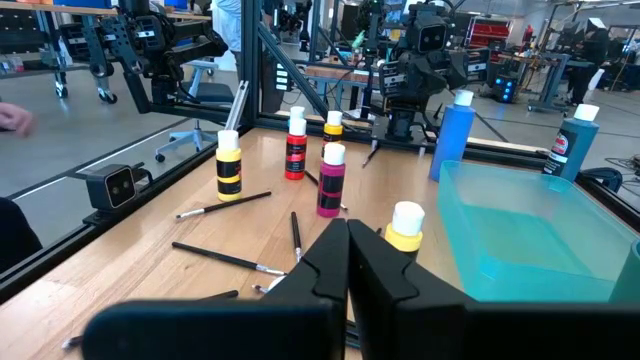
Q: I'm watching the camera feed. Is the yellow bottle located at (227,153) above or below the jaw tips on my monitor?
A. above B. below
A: A
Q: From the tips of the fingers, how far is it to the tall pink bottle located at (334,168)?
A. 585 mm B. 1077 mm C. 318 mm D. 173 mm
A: C
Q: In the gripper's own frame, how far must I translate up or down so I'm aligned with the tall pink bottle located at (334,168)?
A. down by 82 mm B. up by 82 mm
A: A
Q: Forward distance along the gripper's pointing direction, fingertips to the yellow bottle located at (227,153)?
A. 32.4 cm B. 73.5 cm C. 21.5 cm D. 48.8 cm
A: A
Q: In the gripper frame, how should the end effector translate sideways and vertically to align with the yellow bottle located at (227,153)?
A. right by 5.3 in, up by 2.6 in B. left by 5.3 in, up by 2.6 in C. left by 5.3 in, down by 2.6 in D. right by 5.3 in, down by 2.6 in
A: C
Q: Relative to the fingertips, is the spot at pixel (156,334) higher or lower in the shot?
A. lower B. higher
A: A
